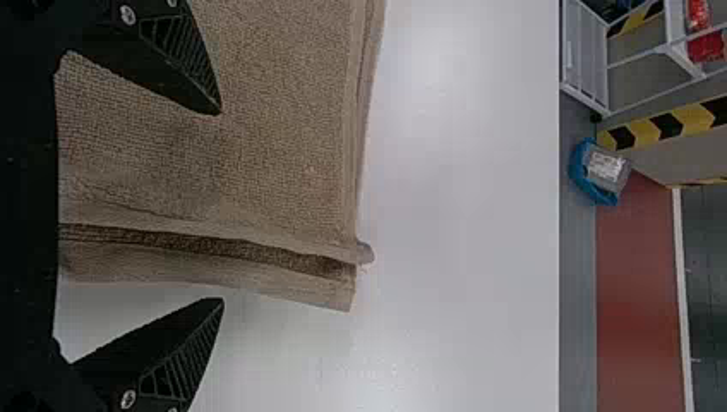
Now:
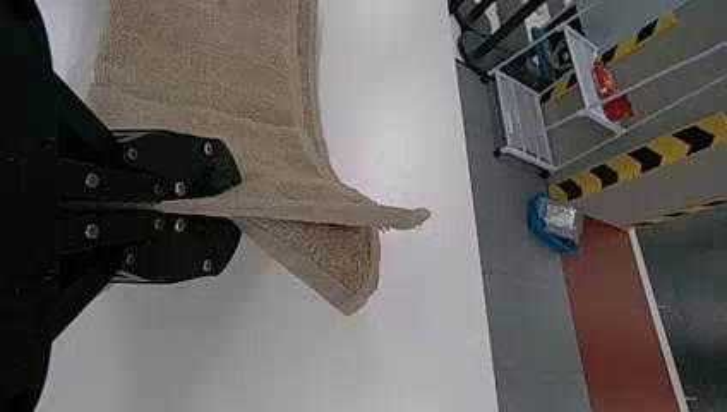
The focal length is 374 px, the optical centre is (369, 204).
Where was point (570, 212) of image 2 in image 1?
[617, 162]
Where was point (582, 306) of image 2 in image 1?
[607, 260]
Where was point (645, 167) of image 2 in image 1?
[718, 121]
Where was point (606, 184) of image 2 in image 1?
[665, 136]
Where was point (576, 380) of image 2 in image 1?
[588, 330]
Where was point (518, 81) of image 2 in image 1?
[587, 6]
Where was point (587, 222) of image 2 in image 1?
[632, 175]
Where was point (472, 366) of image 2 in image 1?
[534, 325]
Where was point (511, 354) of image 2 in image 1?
hidden
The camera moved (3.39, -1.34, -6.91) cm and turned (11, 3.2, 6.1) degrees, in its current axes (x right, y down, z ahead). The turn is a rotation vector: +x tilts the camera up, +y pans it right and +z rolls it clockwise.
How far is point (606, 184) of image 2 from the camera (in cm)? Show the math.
Match in image 1: (665, 136)
Lens distortion: small
Corrected for the turn = (665, 136) rotated by (-11, -3.2, -6.1) degrees = (622, 182)
Disparity in x = 622 − 606 = 16 px
Pixels from centre = 622 − 369 = 253 px
Depth = (focal length × move right − pixels from centre × move ahead) / disparity = (374 × 3.39 − 253 × (-6.91)) / 16 = (1267.86 − (-1748.23)) / 16 = 3016.09 / 16 = 188.5 cm
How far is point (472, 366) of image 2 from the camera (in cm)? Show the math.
Match in image 1: (534, 325)
Lens distortion: small
Corrected for the turn = (534, 325) rotated by (-11, -3.2, -6.1) degrees = (538, 387)
Disparity in x = 538 − 472 = 66 px
Pixels from centre = 538 − 369 = 169 px
Depth = (focal length × move right − pixels from centre × move ahead) / disparity = (374 × 3.39 − 169 × (-6.91)) / 66 = (1267.86 − (-1167.79)) / 66 = 2435.65 / 66 = 36.9 cm
